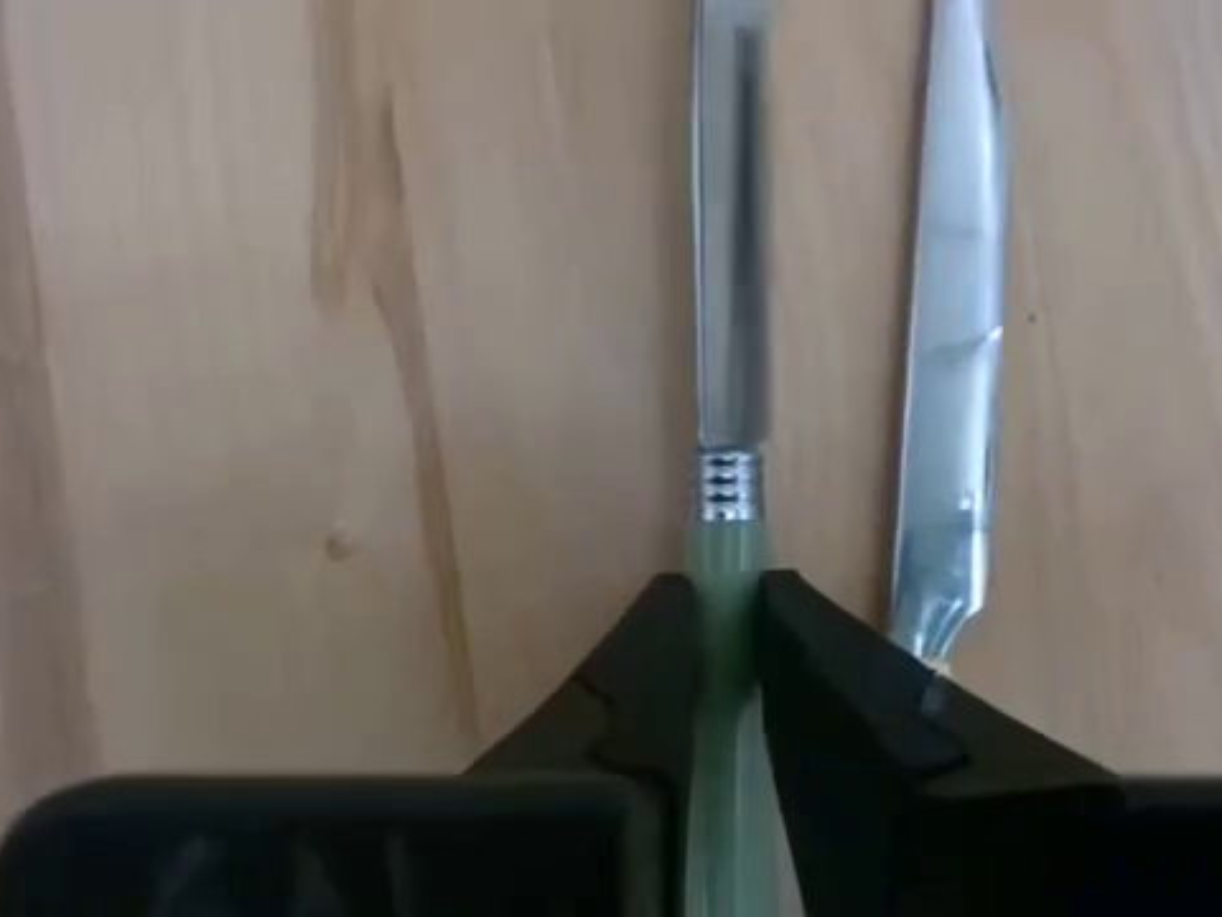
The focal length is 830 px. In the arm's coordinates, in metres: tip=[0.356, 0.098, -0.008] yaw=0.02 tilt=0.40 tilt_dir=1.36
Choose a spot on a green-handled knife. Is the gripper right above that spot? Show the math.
Green-handled knife: pixel (724, 383)
Going straight down, the gripper lands at: (712, 597)
Gap right in the picture: about 0.000 m
Gap up in the picture: about 0.029 m
Picture right, in the arm's axes = (cos(yaw), sin(yaw)) = (cos(0.02), sin(0.02)) = (1.000, 0.020)
Picture up, in the arm's axes = (-sin(yaw), cos(yaw)) = (-0.020, 1.000)
Move = gap right * picture right + gap up * picture up = 0.000 * (1.000, 0.020) + 0.029 * (-0.020, 1.000) = (-0.001, 0.029) m
New position = tip + move = (0.356, 0.098) + (-0.001, 0.029) = (0.355, 0.127) m
Distance to move = sqrt((-0.001)^2 + 0.029^2) = 0.029 m
Lined up (within 0.02 m)? 0.029 >= 0.02, so no
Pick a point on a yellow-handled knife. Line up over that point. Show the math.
Yellow-handled knife: pixel (950, 357)
Going straight down, the gripper lands at: (712, 597)
Gap right in the picture: about 0.032 m
Gap up in the picture: about 0.033 m
Picture right, in the arm's axes = (cos(yaw), sin(yaw)) = (cos(0.02), sin(0.02)) = (1.000, 0.020)
Picture up, in the arm's axes = (-sin(yaw), cos(yaw)) = (-0.020, 1.000)
Move = gap right * picture right + gap up * picture up = 0.032 * (1.000, 0.020) + 0.033 * (-0.020, 1.000) = (0.031, 0.034) m
New position = tip + move = (0.356, 0.098) + (0.031, 0.034) = (0.387, 0.132) m
Distance to move = sqrt(0.031^2 + 0.034^2) = 0.046 m
Lined up before moving (within 0.02 m)? 0.046 >= 0.02, so no
